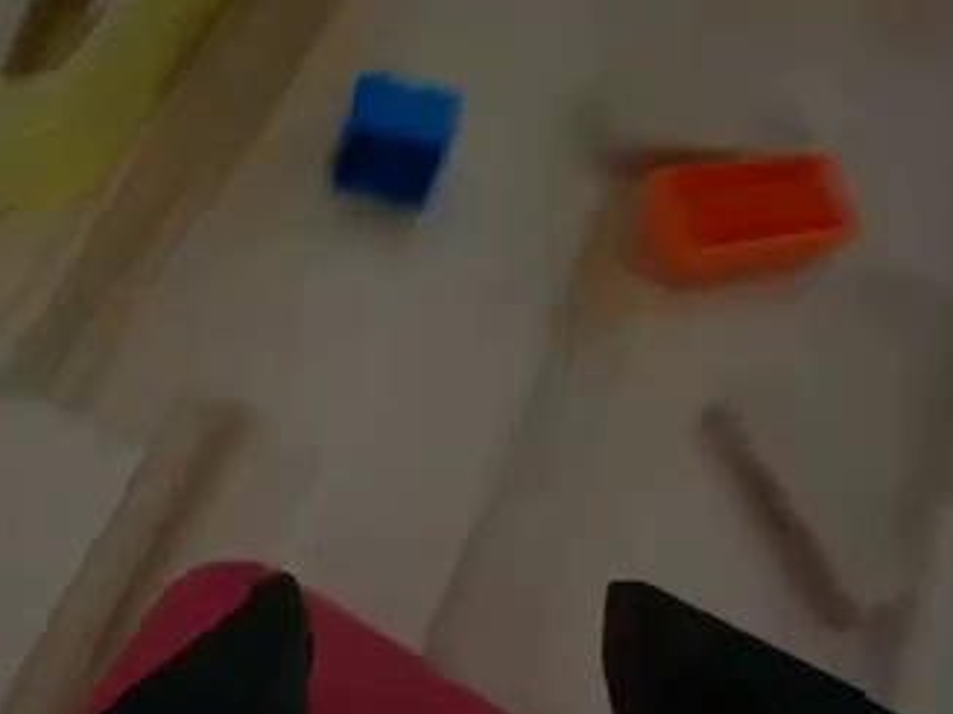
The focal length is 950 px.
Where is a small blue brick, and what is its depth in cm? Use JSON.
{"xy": [404, 115], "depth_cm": 27.5}
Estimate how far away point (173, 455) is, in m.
0.26
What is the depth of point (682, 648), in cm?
8.6
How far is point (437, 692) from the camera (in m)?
0.26
